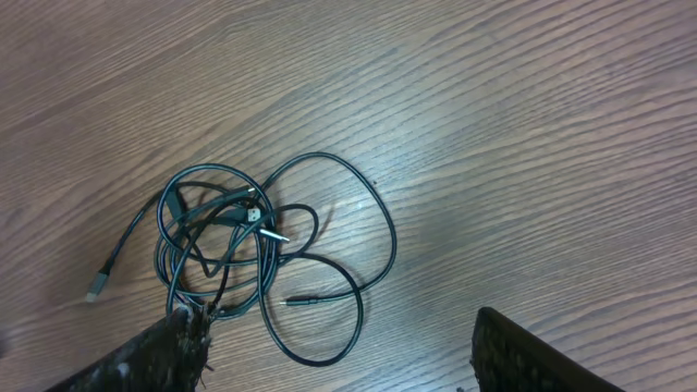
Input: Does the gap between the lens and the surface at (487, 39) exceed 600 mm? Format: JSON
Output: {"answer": false}
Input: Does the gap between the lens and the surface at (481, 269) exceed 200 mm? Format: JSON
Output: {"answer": true}
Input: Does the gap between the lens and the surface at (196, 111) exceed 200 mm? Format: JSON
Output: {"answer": true}
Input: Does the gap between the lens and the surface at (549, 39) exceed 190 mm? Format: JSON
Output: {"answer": true}
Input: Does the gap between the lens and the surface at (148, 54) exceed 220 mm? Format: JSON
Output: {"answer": true}
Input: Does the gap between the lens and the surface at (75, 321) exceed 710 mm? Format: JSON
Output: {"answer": false}
